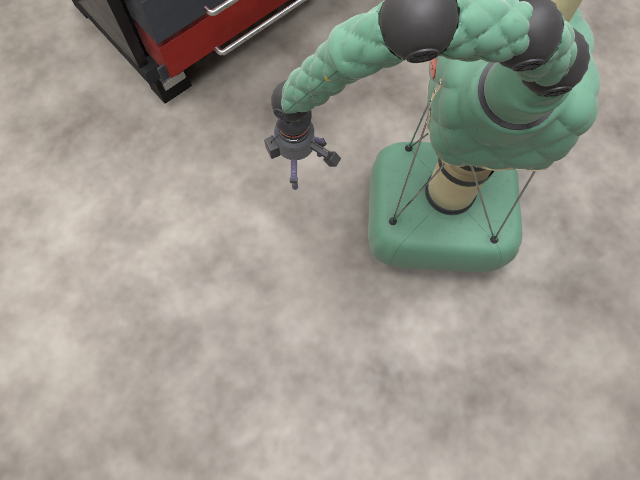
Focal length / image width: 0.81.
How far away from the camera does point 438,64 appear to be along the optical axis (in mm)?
1204

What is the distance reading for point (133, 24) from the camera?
1854 mm

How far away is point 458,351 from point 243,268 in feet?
2.688

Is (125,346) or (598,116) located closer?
(125,346)

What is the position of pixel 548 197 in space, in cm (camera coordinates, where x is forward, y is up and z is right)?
(202.2, 16.5, 88.5)

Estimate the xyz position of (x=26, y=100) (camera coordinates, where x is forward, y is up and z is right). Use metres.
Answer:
(2.176, 0.581, -1.223)

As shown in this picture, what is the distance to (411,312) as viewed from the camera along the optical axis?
186.1 centimetres

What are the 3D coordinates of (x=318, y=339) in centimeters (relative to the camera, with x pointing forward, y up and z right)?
(182.6, -34.8, -0.5)

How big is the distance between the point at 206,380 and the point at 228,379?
0.245ft

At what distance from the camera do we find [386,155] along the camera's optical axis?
186.8 centimetres

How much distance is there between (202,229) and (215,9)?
769 millimetres

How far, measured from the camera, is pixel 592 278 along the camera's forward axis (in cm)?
190.6

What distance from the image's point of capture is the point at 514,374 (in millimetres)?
1785

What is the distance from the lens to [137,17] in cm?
176.0

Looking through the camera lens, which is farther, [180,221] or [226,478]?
[180,221]

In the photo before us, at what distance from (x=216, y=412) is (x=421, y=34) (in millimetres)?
1454

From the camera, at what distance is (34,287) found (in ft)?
6.204

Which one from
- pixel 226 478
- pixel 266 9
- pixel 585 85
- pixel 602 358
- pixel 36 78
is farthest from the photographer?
pixel 36 78

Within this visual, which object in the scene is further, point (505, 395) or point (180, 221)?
point (180, 221)

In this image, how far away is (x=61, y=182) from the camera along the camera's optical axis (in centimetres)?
204.1

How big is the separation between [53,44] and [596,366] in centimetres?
252.3

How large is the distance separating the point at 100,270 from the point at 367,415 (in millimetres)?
1087

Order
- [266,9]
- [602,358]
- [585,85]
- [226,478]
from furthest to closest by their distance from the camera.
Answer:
[266,9]
[602,358]
[226,478]
[585,85]
